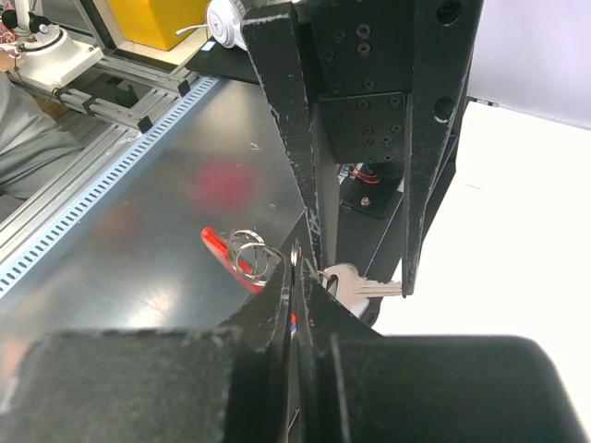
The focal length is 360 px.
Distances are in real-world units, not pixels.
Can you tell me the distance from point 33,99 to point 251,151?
604 millimetres

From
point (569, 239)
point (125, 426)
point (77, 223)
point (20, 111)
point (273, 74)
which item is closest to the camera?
point (125, 426)

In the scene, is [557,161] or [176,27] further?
[176,27]

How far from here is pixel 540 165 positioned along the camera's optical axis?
59.2cm

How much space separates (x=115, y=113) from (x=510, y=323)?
2.512 ft

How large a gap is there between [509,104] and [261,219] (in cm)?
58.2

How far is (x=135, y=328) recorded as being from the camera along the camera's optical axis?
0.485 m

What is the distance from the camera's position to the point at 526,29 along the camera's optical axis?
628mm

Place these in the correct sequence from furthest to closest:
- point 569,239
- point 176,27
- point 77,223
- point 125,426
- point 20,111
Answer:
point 176,27, point 20,111, point 77,223, point 569,239, point 125,426

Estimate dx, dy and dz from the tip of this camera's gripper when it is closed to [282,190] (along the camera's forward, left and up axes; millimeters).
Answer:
(447, 23, 77)

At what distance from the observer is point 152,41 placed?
6.966ft

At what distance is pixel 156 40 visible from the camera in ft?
6.890

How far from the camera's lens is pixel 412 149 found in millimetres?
145

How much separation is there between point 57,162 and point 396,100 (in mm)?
876

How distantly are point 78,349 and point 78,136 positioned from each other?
969 millimetres

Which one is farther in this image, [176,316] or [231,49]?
[231,49]

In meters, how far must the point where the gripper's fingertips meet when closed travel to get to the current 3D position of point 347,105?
0.080

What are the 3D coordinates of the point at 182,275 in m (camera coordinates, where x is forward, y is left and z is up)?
(0.523, 0.166, -0.072)

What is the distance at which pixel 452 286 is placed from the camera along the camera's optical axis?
0.487 meters

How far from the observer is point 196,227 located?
0.569 metres

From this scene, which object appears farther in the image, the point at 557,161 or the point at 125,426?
the point at 557,161

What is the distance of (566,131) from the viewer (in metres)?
0.630

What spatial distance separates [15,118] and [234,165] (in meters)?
0.547

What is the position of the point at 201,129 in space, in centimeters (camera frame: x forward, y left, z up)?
(69.8, 18.4, 18.7)

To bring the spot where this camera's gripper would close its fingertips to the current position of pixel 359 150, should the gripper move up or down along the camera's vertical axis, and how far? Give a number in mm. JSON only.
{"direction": "up", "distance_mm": 57}

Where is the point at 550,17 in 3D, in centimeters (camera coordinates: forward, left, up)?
(60.0, -42.7, 35.0)

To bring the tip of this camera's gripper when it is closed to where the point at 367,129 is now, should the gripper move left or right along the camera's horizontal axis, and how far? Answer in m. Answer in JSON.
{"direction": "right", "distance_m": 0.036}
